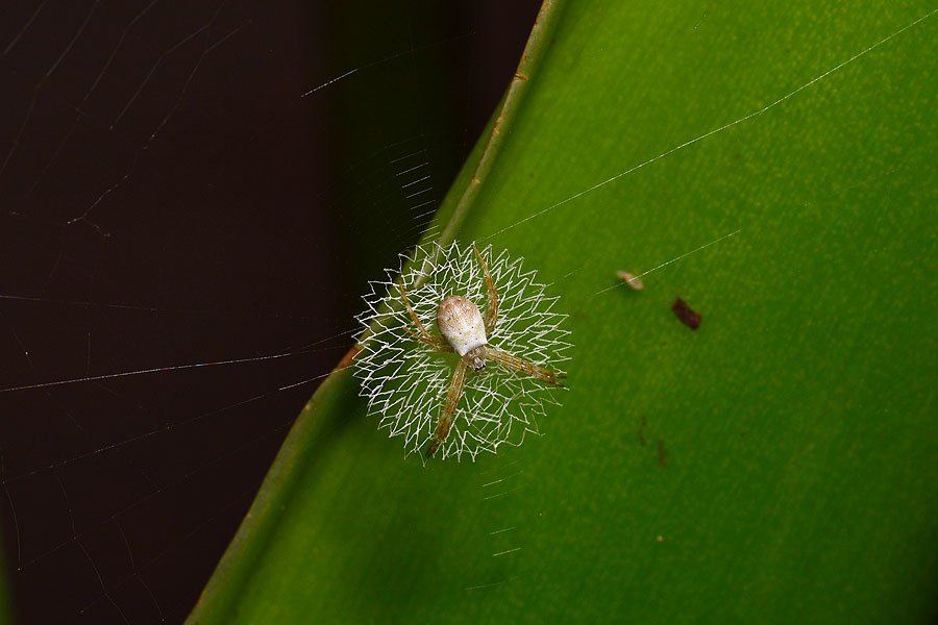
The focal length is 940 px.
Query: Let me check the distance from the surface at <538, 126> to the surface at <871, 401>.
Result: 1 inch
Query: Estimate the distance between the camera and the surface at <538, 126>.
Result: 2 inches
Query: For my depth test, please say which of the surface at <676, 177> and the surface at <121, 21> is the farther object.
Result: the surface at <121, 21>
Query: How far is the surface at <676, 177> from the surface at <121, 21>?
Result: 2 inches
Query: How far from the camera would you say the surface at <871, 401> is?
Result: 2 inches
